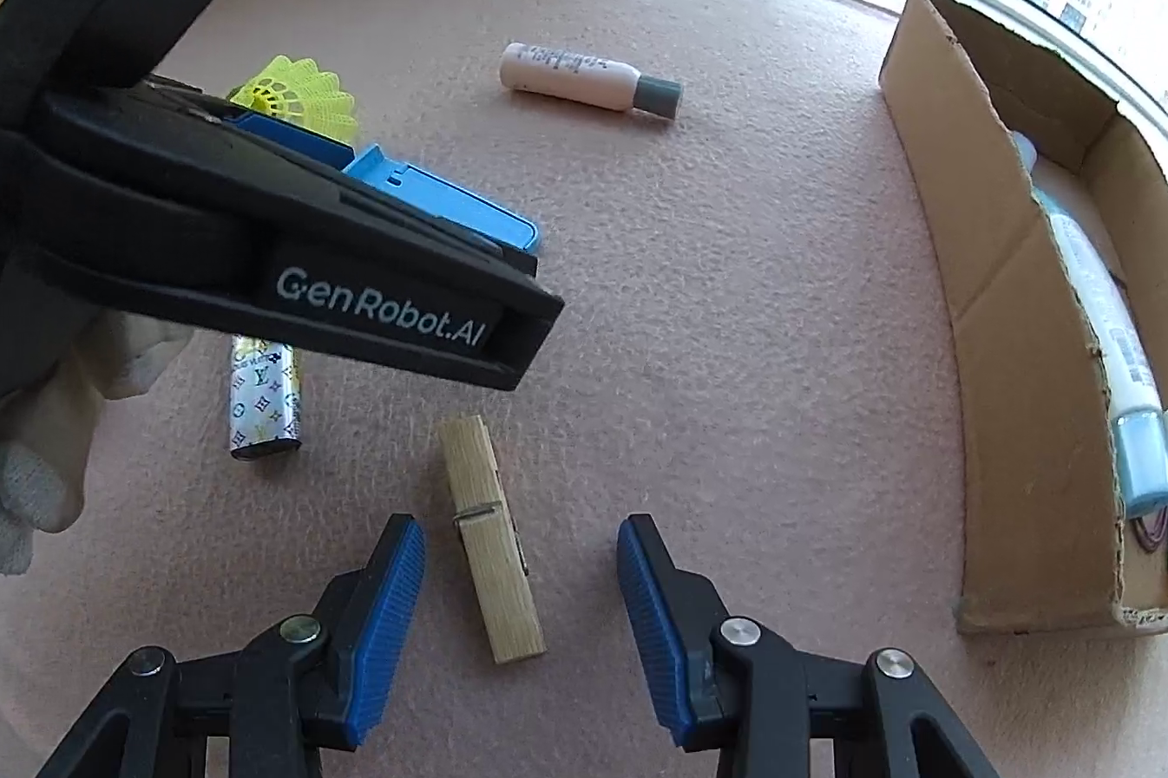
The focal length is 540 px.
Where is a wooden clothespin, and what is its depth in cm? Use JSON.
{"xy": [490, 533], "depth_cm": 11.9}
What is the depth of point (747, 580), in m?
0.119
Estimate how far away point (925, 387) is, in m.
0.132
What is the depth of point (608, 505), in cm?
13.1
